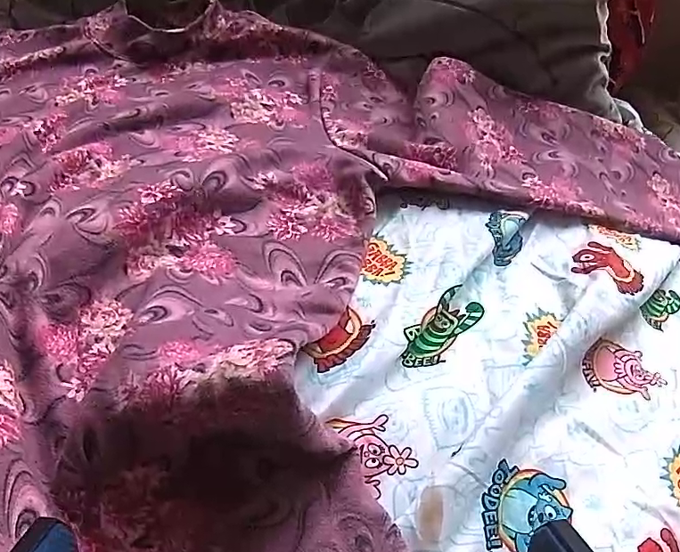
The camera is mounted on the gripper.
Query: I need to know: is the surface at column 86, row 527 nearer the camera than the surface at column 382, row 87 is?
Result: yep
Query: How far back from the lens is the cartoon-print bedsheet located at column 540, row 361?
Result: 260 millimetres
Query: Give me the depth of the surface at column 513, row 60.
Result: 469 millimetres
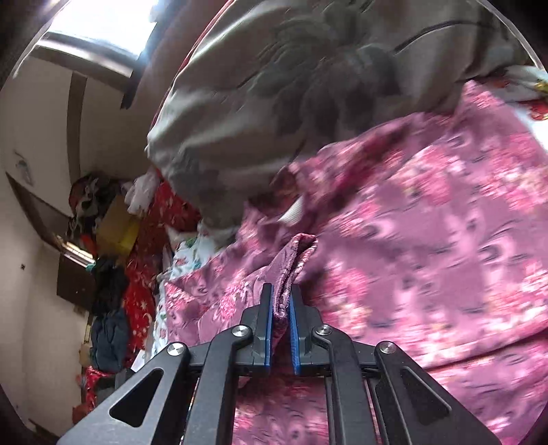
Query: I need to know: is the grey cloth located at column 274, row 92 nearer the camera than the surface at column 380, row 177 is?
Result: nope
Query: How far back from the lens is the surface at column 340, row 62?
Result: 138 millimetres
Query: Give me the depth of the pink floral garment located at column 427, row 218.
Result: 120 millimetres
